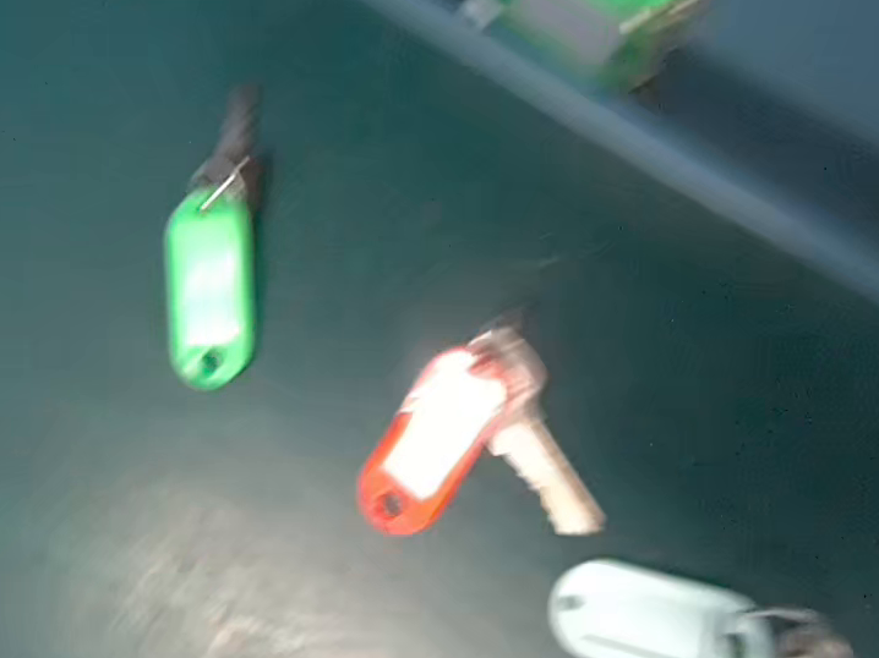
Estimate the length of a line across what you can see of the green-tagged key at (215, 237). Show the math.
Real span ≈ 2.5 cm
Opposite edges: (165, 237), (253, 238)
Apparent span = sqrt((253 - 165)^2 + (238 - 237)^2) = 88 px
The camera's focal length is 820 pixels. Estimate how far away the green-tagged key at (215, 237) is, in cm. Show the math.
Depth = focal length * real span / apparent span = 820 * 2.5 / 88 = 23.3 cm
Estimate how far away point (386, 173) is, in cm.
22.3
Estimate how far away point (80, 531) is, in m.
0.23
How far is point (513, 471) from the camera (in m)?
0.21
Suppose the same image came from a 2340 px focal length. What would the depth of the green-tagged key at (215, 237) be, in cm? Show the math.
Depth = focal length * real span / apparent span = 2340 * 2.5 / 88 = 66.5 cm
